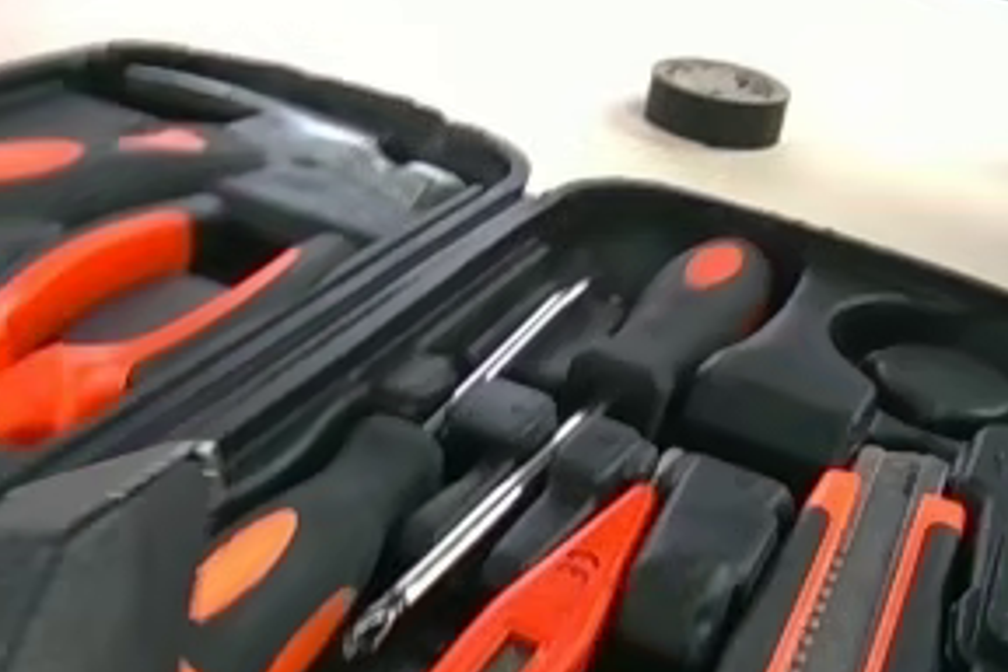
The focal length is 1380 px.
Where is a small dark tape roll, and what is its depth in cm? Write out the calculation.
Location: (719, 103)
Endpoints: (653, 90), (783, 119)
Span in pixels = √((783 - 653)² + (119 - 90)²) = 133 px
Actual span ≈ 4.6 cm
Depth = focal length × actual span / span in pixels = 1380 × 4.6 / 133 = 47.7 cm
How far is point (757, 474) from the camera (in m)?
0.251
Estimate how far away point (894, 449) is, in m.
0.281
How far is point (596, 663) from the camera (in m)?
0.219
